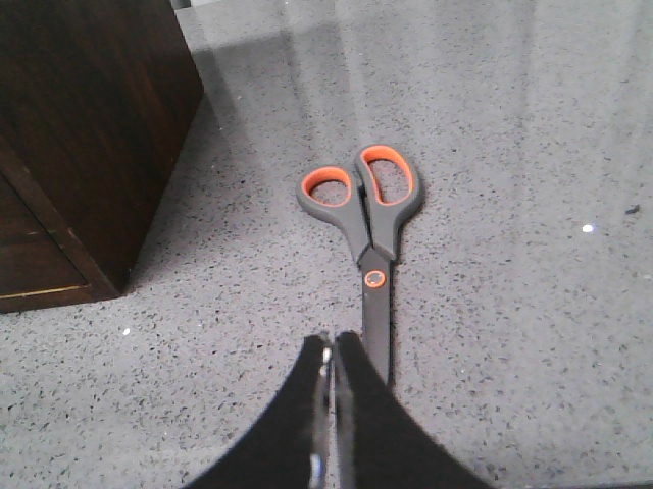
Operator: Is pixel (137, 455) nearer to the camera than pixel (459, 112), or the other way round? Answer in a sentence.
Robot: Pixel (137, 455) is closer to the camera.
Operator: Tell me how far into the scene pixel (538, 316) sits, measured from the camera. [mm] Tell me briefly.
Robot: Roughly 233 mm.
Operator: please estimate depth for pixel (73, 75)
[mm] Answer in a sentence.
Robot: It's roughly 274 mm from the lens.
Operator: How far away does pixel (569, 428) sit from the point where this was shot? [mm] Tell me briefly.
Robot: 195 mm.
Operator: Find the distance between pixel (73, 75) and pixel (278, 91). [mm] Tell me briefly.
Robot: Close to 204 mm.
Operator: How long would a straight line from pixel (137, 455) to pixel (538, 316) be? [mm] Tell me briefly.
Robot: Somewhere around 192 mm.
Operator: What's the camera's distance to pixel (114, 410)? [mm] Answer in a sentence.
Robot: That's 242 mm.
Operator: Guess how far pixel (278, 91) is from the lens. [mm] Tell me briefly.
Robot: Approximately 451 mm.
